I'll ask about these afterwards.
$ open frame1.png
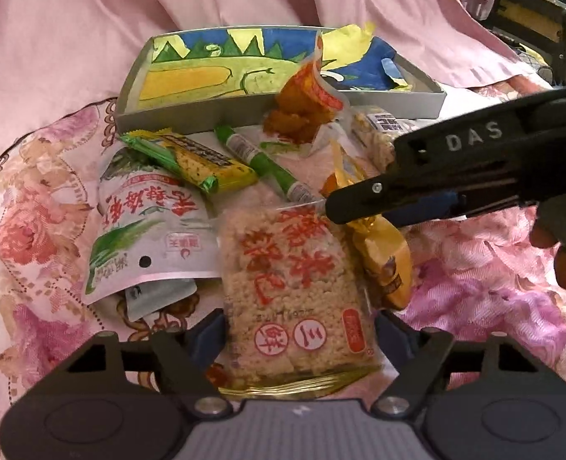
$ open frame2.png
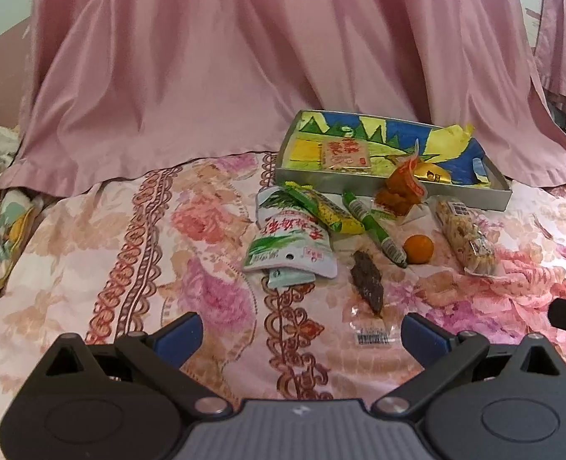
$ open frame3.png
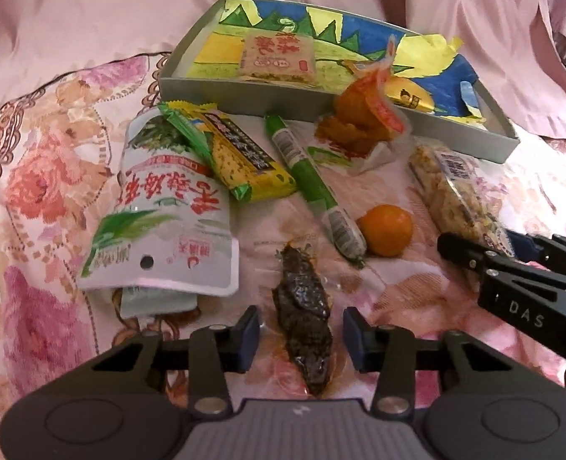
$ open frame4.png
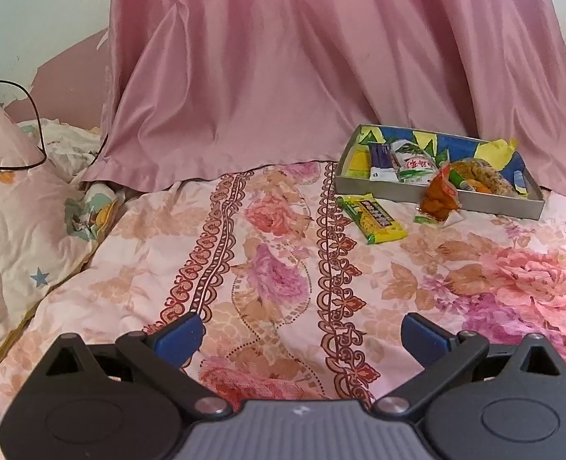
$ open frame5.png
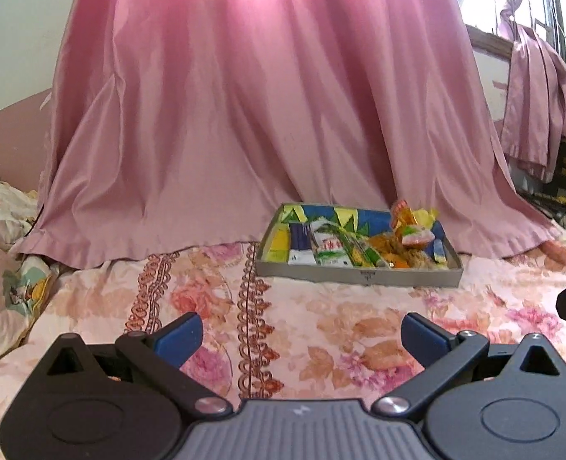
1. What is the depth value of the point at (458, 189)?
0.655 metres
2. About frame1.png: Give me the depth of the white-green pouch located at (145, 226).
0.171 metres
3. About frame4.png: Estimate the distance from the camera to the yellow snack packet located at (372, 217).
0.404 metres
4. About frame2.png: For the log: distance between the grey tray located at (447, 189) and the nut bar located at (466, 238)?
0.104 metres
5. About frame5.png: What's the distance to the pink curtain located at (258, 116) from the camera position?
0.627 metres
